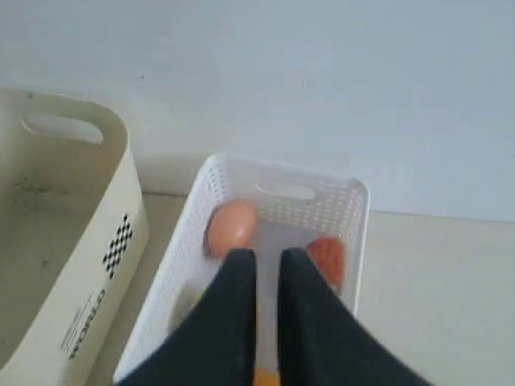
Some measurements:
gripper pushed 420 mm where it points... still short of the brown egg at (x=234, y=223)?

no

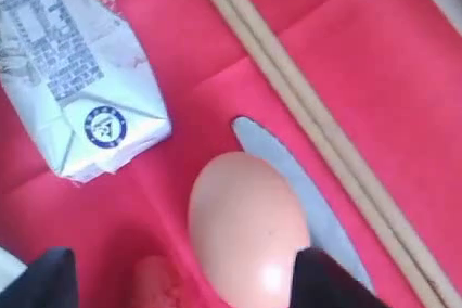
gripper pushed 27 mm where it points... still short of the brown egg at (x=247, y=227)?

yes

